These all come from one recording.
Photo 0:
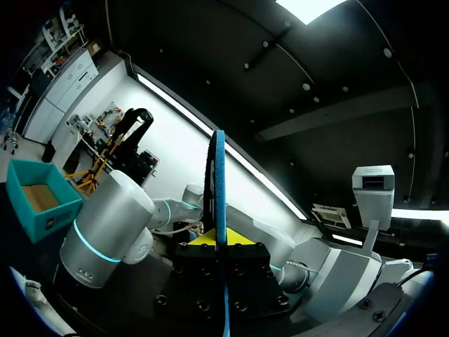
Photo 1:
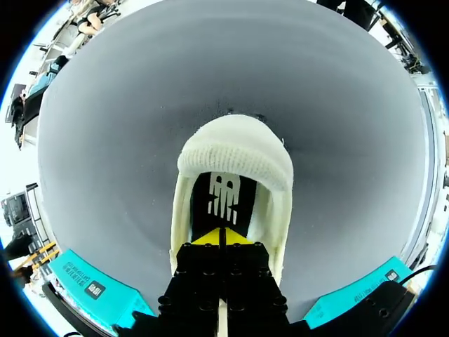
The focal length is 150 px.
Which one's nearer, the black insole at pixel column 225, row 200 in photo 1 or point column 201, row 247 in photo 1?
The closer one is point column 201, row 247 in photo 1.
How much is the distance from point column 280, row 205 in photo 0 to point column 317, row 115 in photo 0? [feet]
9.9 feet or so.
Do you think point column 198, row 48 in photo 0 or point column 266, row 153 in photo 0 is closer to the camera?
Point column 198, row 48 in photo 0 is closer to the camera.
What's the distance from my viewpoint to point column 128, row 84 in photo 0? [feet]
8.5 feet or so.
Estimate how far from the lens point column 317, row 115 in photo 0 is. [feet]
Approximately 5.3 feet.
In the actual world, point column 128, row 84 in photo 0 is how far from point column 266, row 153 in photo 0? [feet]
Approximately 12.6 feet.
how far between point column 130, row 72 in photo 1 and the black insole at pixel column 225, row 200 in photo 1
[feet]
approx 0.8 feet
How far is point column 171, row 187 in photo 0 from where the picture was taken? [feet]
I'd say 9.5 feet.
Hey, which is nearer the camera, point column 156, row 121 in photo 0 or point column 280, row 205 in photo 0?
Point column 156, row 121 in photo 0 sits closer.
